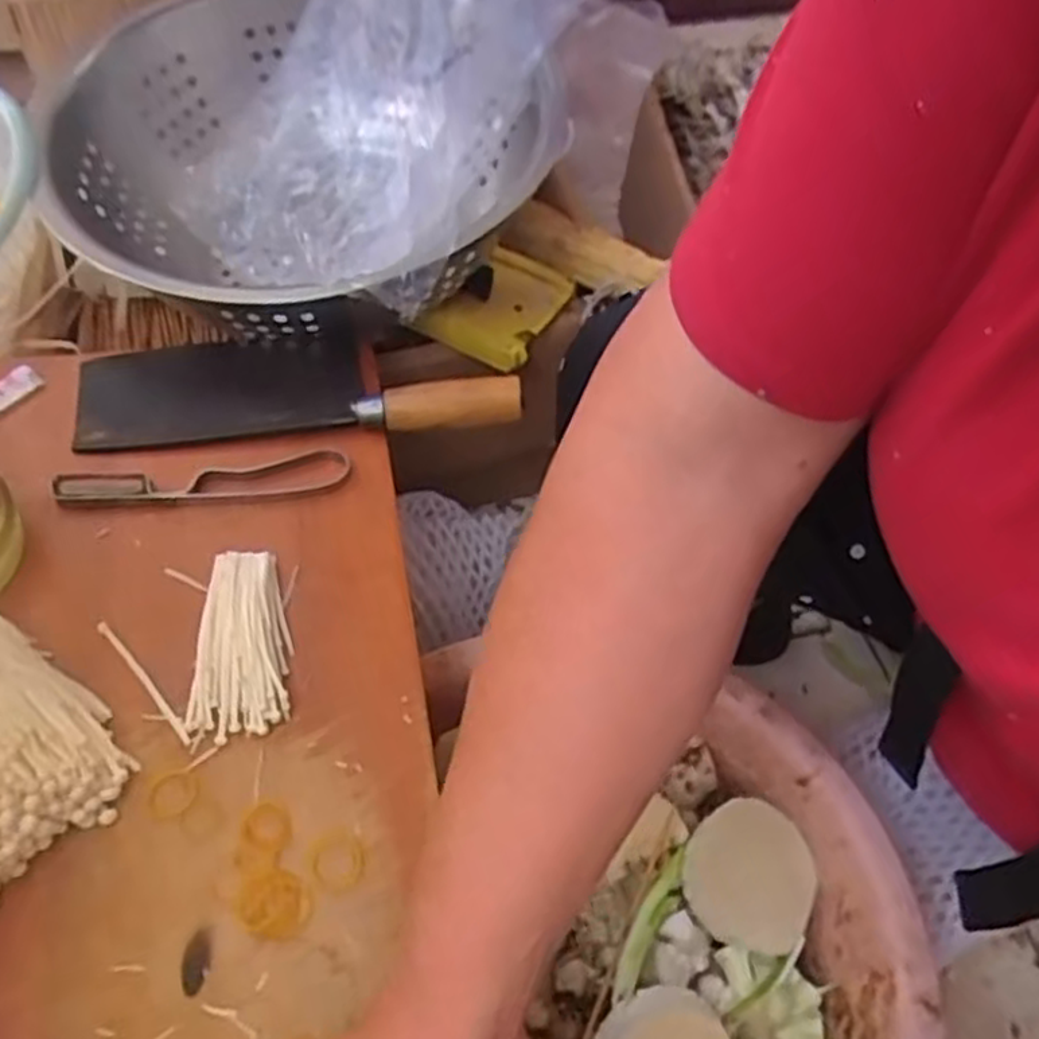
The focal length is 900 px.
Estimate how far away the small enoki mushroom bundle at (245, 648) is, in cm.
46.3
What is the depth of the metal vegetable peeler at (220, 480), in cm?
52.5
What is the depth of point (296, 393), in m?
0.55
